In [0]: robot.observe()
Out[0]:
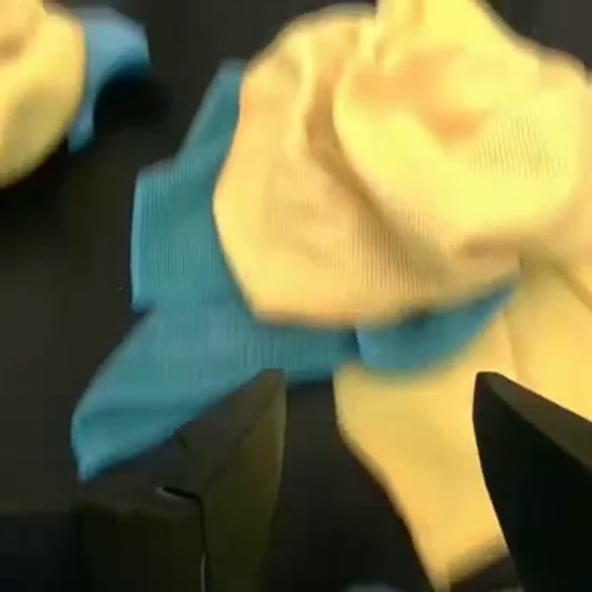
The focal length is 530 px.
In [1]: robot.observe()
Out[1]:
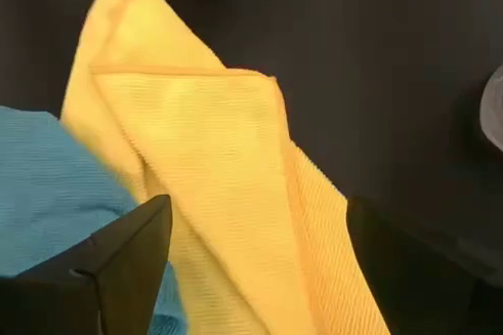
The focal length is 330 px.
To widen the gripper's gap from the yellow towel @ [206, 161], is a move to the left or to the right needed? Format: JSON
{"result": "right"}
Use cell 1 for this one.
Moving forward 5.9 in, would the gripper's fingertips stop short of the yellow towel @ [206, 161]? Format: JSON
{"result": false}
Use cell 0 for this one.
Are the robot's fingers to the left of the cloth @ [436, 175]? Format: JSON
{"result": true}
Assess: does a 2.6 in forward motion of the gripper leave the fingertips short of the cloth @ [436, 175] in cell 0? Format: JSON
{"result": true}
